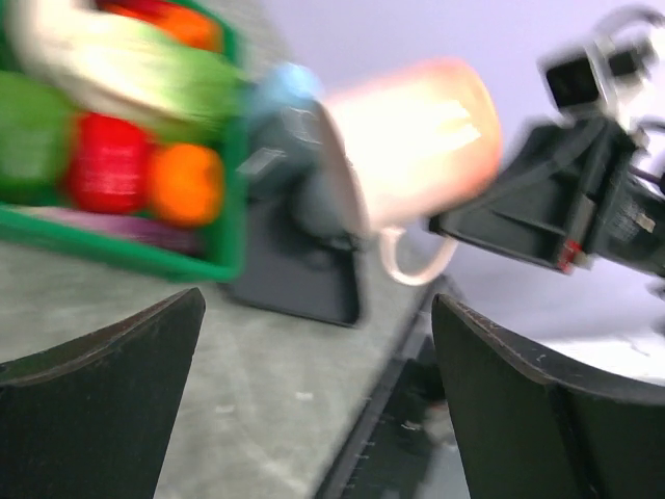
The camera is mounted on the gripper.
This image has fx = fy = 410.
Nudge the mug at pixel [411, 140] a little leftward in the picture: are the green pepper at pixel [37, 113] and the mug at pixel [411, 140] then further apart or closer together?
closer together

If the arm drove the camera straight at either of the mug at pixel [411, 140] or the red pepper at pixel [107, 177] at the same speed, which would leave less time to stop before impact?
the mug

If the next step is backing off from the green pepper at pixel [37, 113], which way, left or right in the camera image, should the gripper head?
right

First claim: the mug at pixel [411, 140] is not nearer the camera than the red pepper at pixel [107, 177]. Second claim: the red pepper at pixel [107, 177] is not nearer the camera than the mug at pixel [411, 140]. Which is accurate, the first claim or the second claim?
the second claim

From the viewpoint of someone standing in front of the camera but facing toward the lens, on which side, right or left, does the red pepper at pixel [107, 177] sit relative to the mug at pixel [411, 140]?
right

